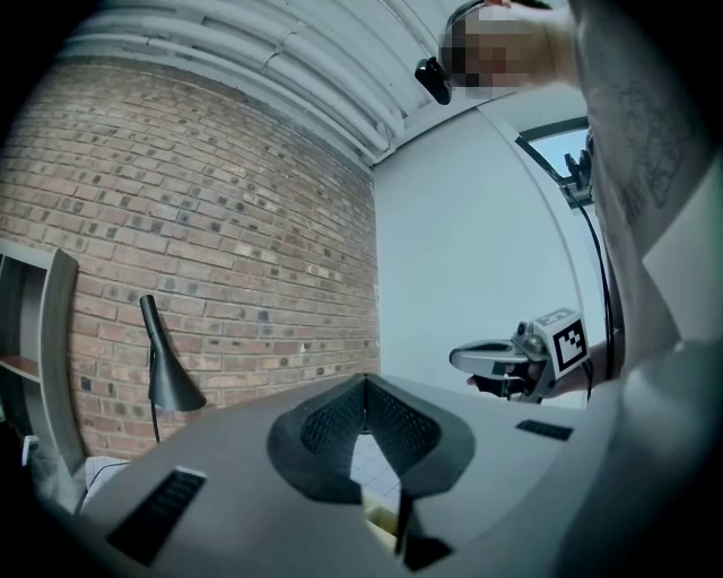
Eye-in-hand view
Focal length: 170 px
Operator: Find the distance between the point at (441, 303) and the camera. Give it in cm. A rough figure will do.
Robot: ~85 centimeters
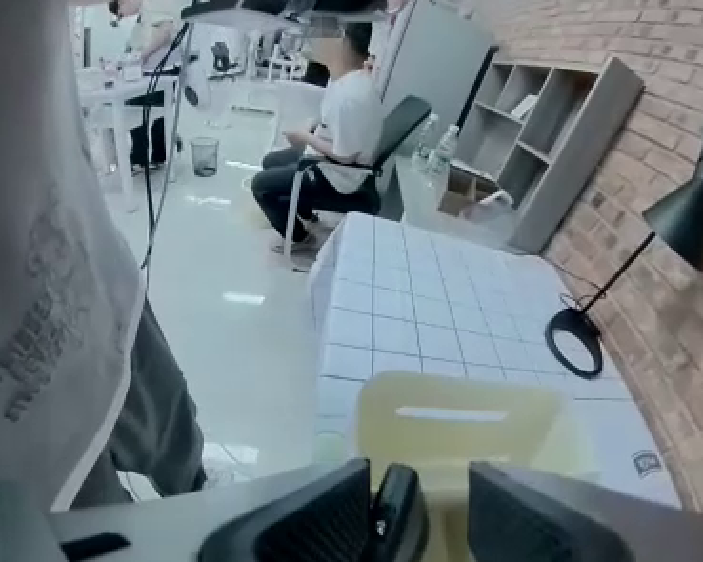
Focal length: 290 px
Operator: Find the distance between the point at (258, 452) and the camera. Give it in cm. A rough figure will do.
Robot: ~84 centimeters
